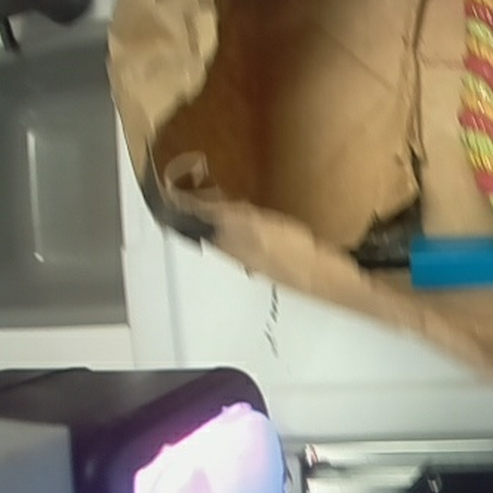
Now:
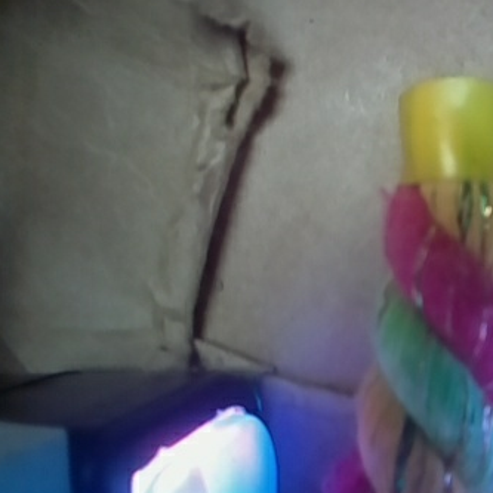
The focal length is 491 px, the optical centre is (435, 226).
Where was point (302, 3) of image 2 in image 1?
out of view
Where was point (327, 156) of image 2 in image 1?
[441, 1]
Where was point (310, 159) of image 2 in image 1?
[437, 2]
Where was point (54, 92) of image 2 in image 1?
out of view
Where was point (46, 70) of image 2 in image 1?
out of view
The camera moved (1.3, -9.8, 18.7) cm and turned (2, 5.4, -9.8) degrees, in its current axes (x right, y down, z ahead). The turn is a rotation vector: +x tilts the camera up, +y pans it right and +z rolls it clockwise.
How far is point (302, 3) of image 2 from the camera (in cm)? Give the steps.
Same point in image 1: out of view, so can't triangulate
Depth by eye ~ 6.8 cm
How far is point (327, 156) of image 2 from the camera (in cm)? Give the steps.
Same point in image 1: (441, 1)
Lens distortion: small
Without the rotation = (441, 1) rotated by (-2, -5.4, 9.8) degrees = (431, 22)
Disparity in y = 22 - 156 = -134 px
Pixels from centre = 22 - 226 = -204 px
Depth = (focal length * move down - pixels from centre * move ahead) / disparity = (491 * (-9.8) - (-204) * 18.7) / (-134) = (-4811.8 - (-3814.8)) / (-134) = -997 / (-134) = 7.4 cm
